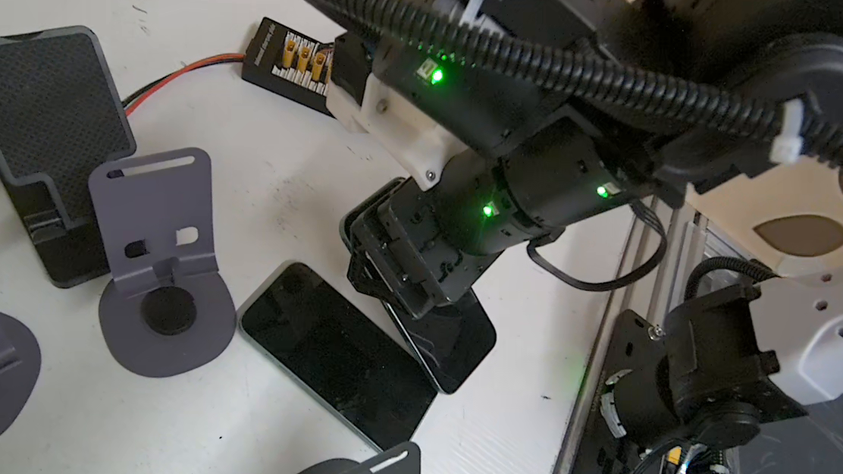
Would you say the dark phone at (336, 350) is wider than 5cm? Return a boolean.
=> true
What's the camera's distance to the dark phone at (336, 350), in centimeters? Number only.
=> 37.4
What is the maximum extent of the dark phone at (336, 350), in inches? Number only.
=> 5.8
